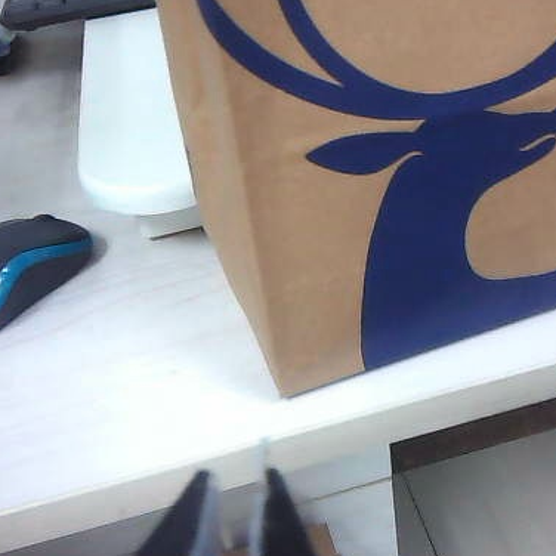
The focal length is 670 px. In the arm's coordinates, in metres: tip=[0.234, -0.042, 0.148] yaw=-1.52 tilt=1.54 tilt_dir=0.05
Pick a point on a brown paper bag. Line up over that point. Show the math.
Brown paper bag: at (447, 73)
Going straight down, the gripper lands: below the image
Error right in the image ≈ 0.057 m
Error up in the image ≈ 0.165 m
Image right, in the arm's axes = (cos(yaw), sin(yaw)) = (cos(-1.52), sin(-1.52)) = (0.051, -0.999)
Image up, in the arm's axes = (-sin(yaw), cos(yaw)) = (0.999, 0.051)
Move = error right · image right + error up · image up = 0.057 · (0.051, -0.999) + 0.165 · (0.999, 0.051) = (0.168, -0.049) m
Goal = tip + move = (0.234, -0.042) + (0.168, -0.049) = (0.402, -0.091) m
Distance to move = √(0.168² + (-0.049)²) = 0.175 m
Lined up already (within 0.02 m)? 0.175 ≥ 0.02, so no
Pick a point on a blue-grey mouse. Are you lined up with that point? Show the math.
Blue-grey mouse: at (14, 262)
Going straight down, the gripper lands: below the image
Error right in the image ≈ -0.158 m
Error up in the image ≈ 0.228 m
Image right, in the arm's axes = (cos(yaw), sin(yaw)) = (cos(-1.52), sin(-1.52)) = (0.051, -0.999)
Image up, in the arm's axes = (-sin(yaw), cos(yaw)) = (0.999, 0.051)
Move = error right · image right + error up · image up = -0.158 · (0.051, -0.999) + 0.228 · (0.999, 0.051) = (0.220, 0.169) m
Goal = tip + move = (0.234, -0.042) + (0.220, 0.169) = (0.454, 0.127) m
Distance to move = √(0.220² + 0.169²) = 0.277 m
Lined up (within 0.02 m)? 0.277 ≥ 0.02, so no
